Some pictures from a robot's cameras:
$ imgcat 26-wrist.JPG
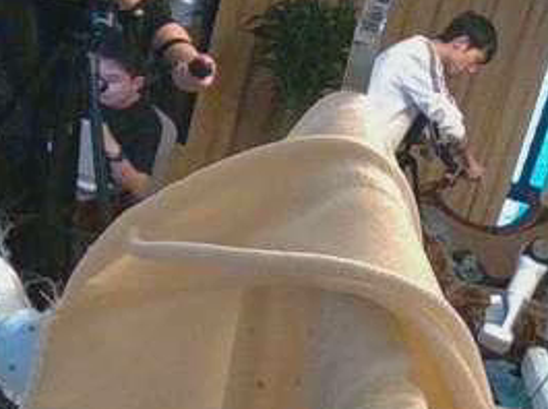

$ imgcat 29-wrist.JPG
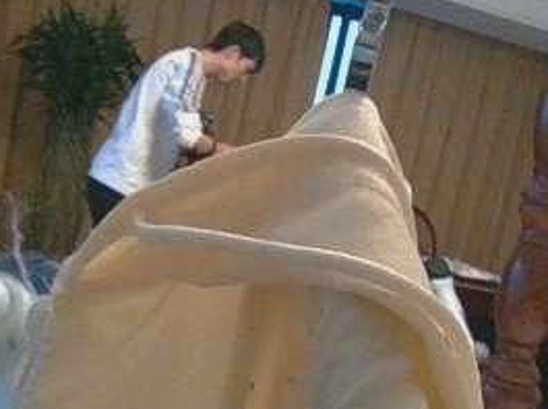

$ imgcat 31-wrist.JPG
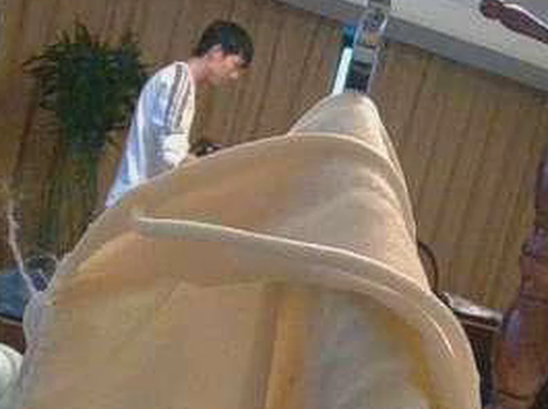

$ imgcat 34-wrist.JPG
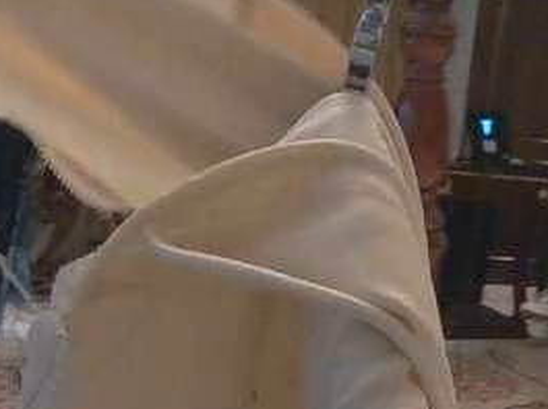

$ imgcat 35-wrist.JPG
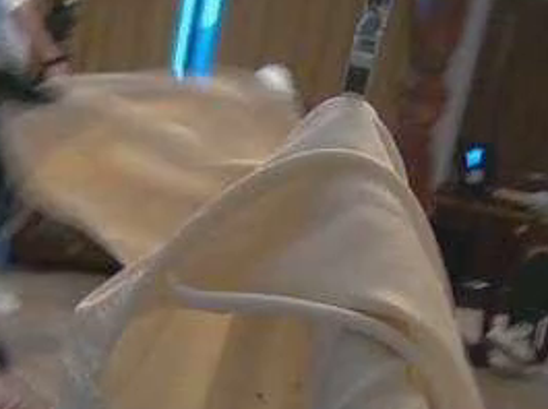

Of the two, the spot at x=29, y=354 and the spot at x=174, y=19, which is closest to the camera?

spot at x=29, y=354

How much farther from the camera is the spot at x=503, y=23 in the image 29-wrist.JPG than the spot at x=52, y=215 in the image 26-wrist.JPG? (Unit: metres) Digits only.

2.94

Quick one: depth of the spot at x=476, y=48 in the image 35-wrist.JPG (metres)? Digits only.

5.02

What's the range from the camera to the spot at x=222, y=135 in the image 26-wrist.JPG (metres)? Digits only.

5.17

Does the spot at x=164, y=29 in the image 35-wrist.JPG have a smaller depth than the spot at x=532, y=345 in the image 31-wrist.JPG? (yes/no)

no

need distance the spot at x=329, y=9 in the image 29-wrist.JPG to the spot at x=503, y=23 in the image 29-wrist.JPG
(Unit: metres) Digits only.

1.07

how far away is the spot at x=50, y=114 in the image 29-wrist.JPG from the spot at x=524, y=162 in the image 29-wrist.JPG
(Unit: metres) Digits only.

3.12

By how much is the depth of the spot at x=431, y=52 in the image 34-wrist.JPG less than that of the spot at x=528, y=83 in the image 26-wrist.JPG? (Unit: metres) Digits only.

4.04

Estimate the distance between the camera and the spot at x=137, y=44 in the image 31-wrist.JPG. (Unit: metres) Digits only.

5.03

